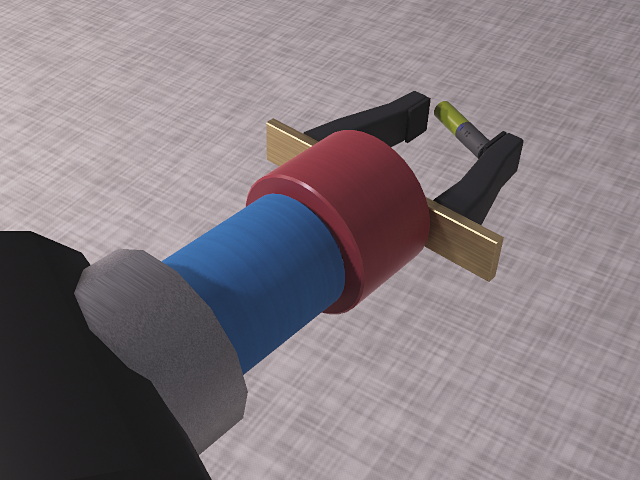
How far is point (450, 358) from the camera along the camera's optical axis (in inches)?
28.58

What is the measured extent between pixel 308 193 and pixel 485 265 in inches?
3.33

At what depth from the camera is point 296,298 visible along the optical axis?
13.29 inches

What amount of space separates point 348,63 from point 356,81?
43 mm

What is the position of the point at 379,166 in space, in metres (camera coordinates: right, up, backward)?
(0.025, 0.031, -0.368)

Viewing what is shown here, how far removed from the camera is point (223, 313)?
0.315 meters

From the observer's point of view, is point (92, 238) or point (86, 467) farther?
point (92, 238)

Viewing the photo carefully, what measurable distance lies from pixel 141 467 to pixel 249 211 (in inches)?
5.49

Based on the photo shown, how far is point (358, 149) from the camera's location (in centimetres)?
37.2

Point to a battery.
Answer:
(461, 128)

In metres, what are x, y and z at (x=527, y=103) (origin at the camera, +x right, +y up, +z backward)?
(0.239, 0.157, -0.997)

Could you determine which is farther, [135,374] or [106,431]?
[135,374]

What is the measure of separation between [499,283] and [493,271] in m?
0.422

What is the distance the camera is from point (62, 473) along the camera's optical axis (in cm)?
22.5

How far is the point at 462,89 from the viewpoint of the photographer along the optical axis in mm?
1024

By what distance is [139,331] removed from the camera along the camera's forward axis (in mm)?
286

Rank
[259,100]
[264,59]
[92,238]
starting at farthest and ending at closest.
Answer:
[264,59] > [259,100] > [92,238]

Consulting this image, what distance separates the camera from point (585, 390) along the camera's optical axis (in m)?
0.696
